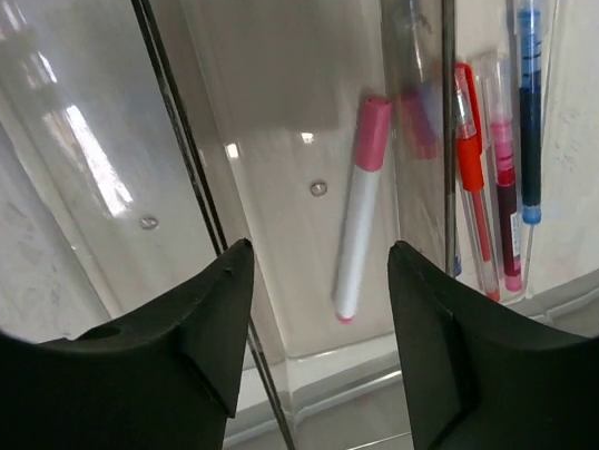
Prompt: From the camera's viewpoint, on which side of the pink cap at (373, 127) is the red pen at (468, 107) located: right or left?
Response: Right

Prompt: Suppose a robot labels objects in order along a horizontal pass, and the red pen at (468, 107) gets a later label than the pink cap at (373, 127). Did it start at the left or right?
Response: Left

